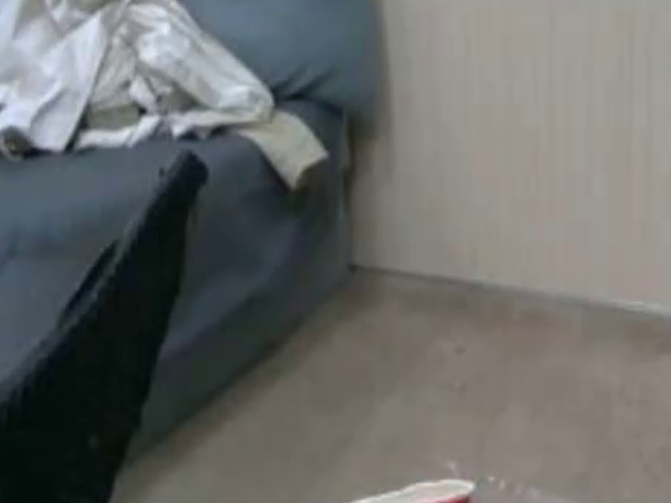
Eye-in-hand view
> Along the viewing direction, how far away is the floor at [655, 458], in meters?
Roughly 0.814m.
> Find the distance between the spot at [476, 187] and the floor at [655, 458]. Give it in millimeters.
Roughly 505mm.
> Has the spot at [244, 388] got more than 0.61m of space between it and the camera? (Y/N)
Y.
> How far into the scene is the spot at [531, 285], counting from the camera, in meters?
Roughly 1.199m.
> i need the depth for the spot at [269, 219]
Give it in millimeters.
Roughly 1078mm.
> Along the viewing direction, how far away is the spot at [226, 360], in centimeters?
Roughly 108.6cm.
